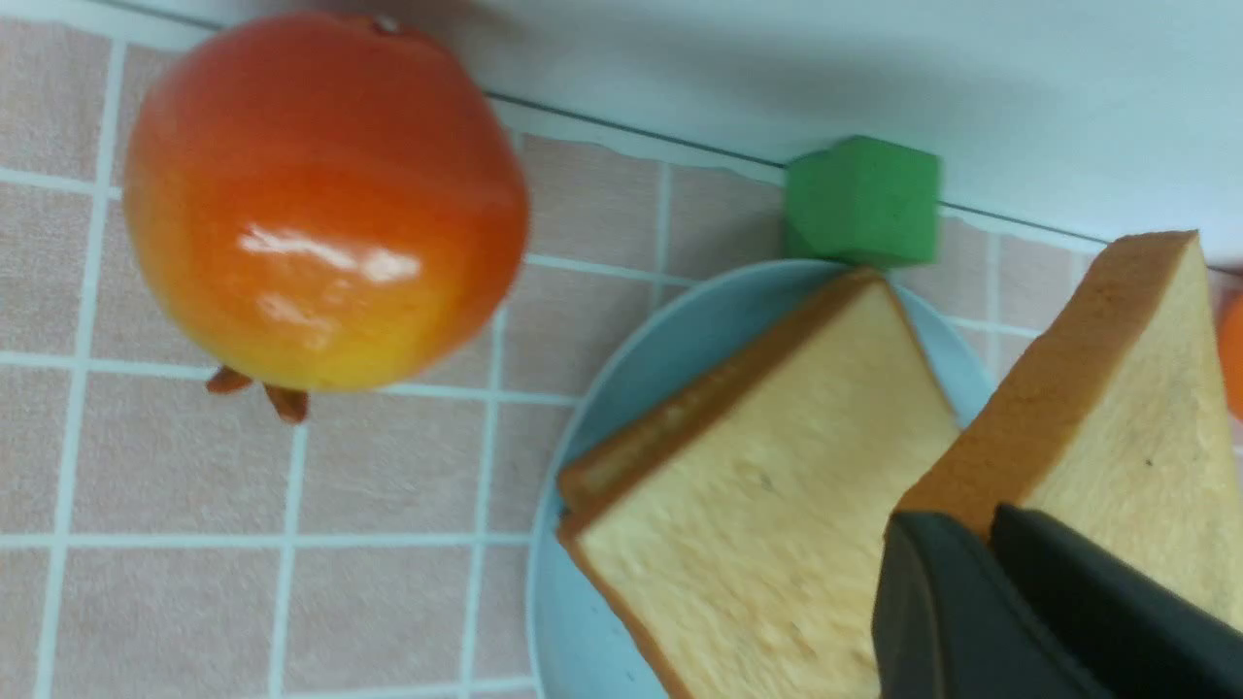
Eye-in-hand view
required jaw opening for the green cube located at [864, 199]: 50 mm
